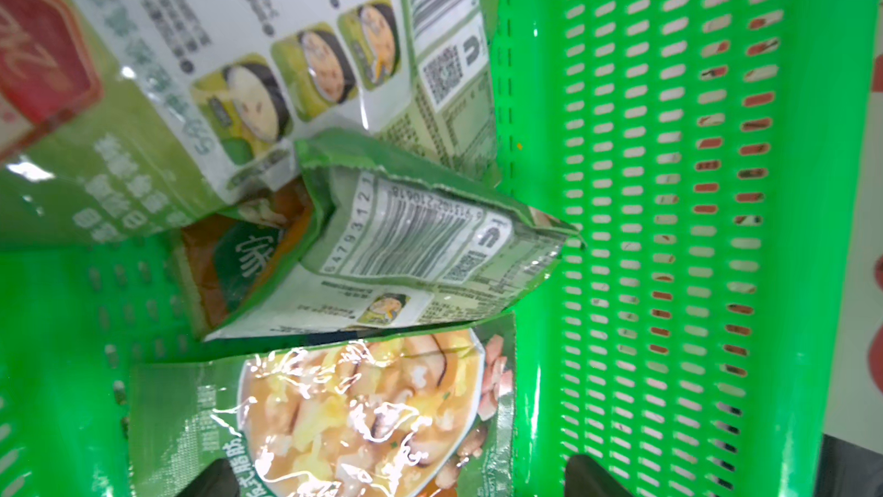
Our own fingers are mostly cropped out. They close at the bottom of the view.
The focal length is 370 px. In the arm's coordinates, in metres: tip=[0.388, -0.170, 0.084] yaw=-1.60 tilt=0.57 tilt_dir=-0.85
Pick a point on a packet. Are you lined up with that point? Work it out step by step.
Packet: at (362, 435)
Going straight down, the gripper lands at: (346, 398)
Offset right in the picture ≈ 0.006 m
Offset up in the picture ≈ -0.016 m
Picture right, in the arm's axes = (cos(yaw), sin(yaw)) = (cos(-1.60), sin(-1.60)) = (-0.029, -1.000)
Picture up, in the arm's axes = (-sin(yaw), cos(yaw)) = (1.000, -0.029)
Move = offset right × picture right + offset up × picture up = 0.006 × (-0.029, -1.000) + (-0.016) × (1.000, -0.029) = (-0.016, -0.006) m
New position = tip + move = (0.388, -0.170) + (-0.016, -0.006) = (0.372, -0.176) m
Distance to move = √((-0.016)² + (-0.006)²) = 0.017 m
Lined up (within 0.02 m)? 0.017 < 0.02, so yes
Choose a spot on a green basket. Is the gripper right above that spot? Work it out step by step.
Green basket: at (684, 66)
Going straight down, the gripper lands at: (346, 398)
Offset right in the picture ≈ 0.112 m
Offset up in the picture ≈ 0.114 m
Picture right, in the arm's axes = (cos(yaw), sin(yaw)) = (cos(-1.60), sin(-1.60)) = (-0.029, -1.000)
Picture up, in the arm's axes = (-sin(yaw), cos(yaw)) = (1.000, -0.029)
Move = offset right × picture right + offset up × picture up = 0.112 × (-0.029, -1.000) + 0.114 × (1.000, -0.029) = (0.111, -0.115) m
New position = tip + move = (0.388, -0.170) + (0.111, -0.115) = (0.499, -0.285) m
Distance to move = √(0.111² + (-0.115)²) = 0.160 m
Lined up (within 0.02 m)? 0.160 ≥ 0.02, so no
